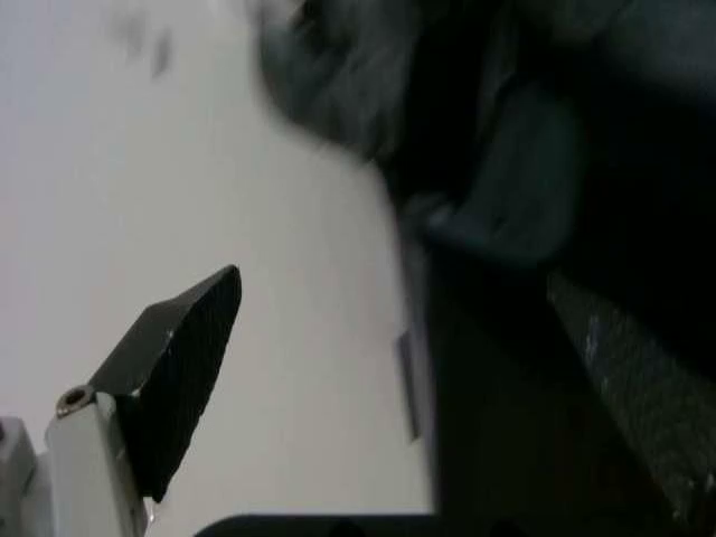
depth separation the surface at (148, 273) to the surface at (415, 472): 4.9 cm
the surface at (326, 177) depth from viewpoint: 18.1 cm
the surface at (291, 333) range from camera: 22.9 cm
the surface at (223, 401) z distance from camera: 26.8 cm
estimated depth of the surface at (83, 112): 18.4 cm
